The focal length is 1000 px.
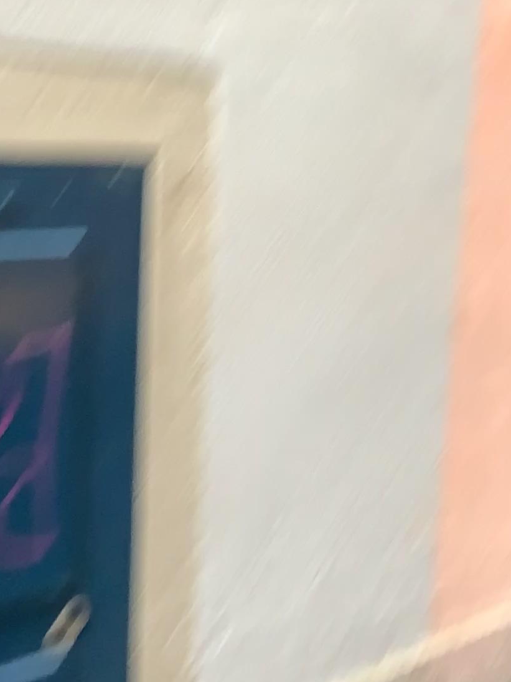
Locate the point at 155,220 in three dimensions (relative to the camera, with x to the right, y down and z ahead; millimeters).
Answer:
(-138, -167, 1375)

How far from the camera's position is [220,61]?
1393 mm

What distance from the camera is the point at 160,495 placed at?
4.83 feet

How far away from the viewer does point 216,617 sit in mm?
1594

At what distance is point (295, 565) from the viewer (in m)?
1.70

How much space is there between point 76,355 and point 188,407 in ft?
0.70

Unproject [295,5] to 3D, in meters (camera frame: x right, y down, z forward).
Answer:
(0.06, -0.50, 1.47)

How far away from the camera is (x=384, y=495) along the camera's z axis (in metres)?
1.83

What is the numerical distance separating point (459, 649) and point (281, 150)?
1149 mm

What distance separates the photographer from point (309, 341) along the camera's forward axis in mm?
1624

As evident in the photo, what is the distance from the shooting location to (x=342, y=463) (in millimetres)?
1736

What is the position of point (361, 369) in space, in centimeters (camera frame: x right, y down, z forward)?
(18, 5, 172)

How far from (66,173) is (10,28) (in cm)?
19

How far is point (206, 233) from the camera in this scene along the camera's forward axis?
143 cm

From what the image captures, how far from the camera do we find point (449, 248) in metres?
1.83

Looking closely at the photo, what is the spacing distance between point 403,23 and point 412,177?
258 millimetres
